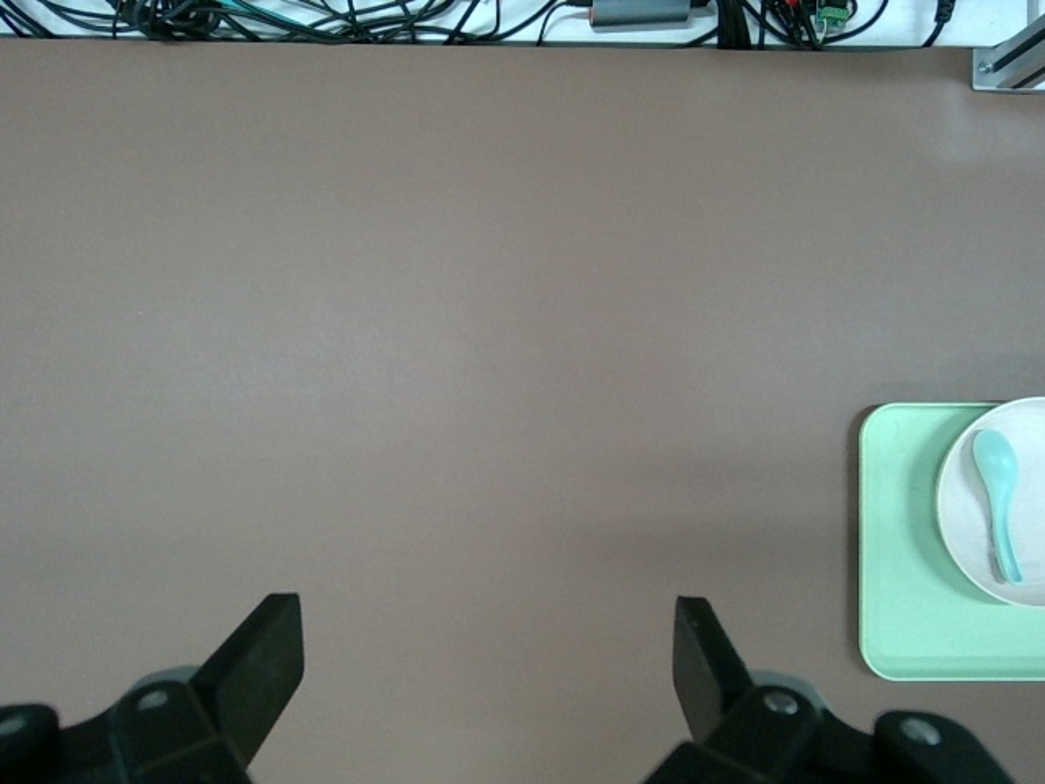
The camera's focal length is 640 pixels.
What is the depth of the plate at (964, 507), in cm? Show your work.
True size ≈ 17.3 cm
Edge pixels: (991, 412), (991, 593)
Size in the image = 593 - 412 = 181 px
Distance = focal length * true size / size in the image = 640 * 17.3 / 181 = 61.2 cm
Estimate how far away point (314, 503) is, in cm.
60.9
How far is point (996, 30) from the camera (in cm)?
62.6
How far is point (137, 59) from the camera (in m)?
0.618
